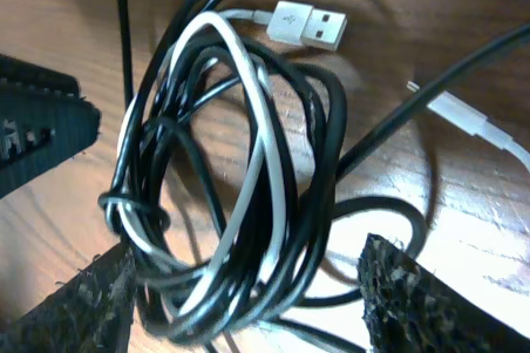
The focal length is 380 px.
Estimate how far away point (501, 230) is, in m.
0.116
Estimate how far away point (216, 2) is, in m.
0.155
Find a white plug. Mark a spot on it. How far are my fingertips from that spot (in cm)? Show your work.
Where the fingertips would meet: pixel (237, 280), depth: about 9.5 cm
White plug: pixel (303, 25), depth: about 13.7 cm
Forward = object depth - fingertip depth = 13.7 - 9.5 = 4.2 cm
Right of the fingertips: about 2.4 cm
Down from the fingertips: about -7.6 cm
Distance = sqrt(forward^2 + right^2 + down^2) = sqrt(4.2^2 + 2.4^2 + (-7.6)^2) = 9.0 cm
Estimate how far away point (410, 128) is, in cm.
12.6
